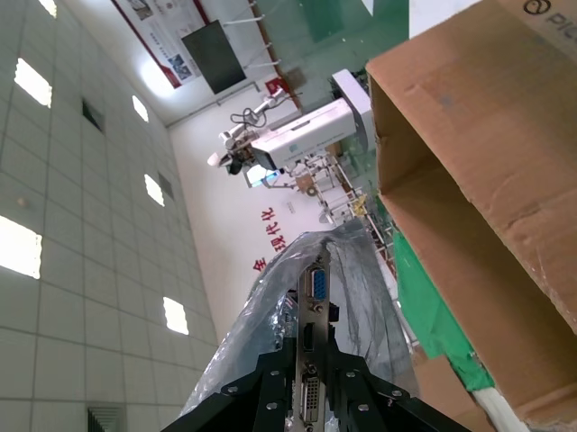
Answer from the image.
Please tell me the depth of the surface at 34,89 as seen from the camera. Use feet. Reply in plain English.
Answer:
The surface at 34,89 is at a depth of 15.7 ft.
Guess how far the surface at 413,256 is from the lens. Use feet. Reply in plain English.
Answer:
From the look of it, the surface at 413,256 is 4.1 ft from the camera.
Camera distance of the surface at 426,118 (feet)? Reply in plain English.
Answer:
The camera's distance to the surface at 426,118 comes out to 0.8 ft.
Tell me how far into the scene the surface at 163,150 sits, measured from the camera. Use feet. Reply in plain English.
Answer:
The distance from the camera to the surface at 163,150 is 26.5 ft.
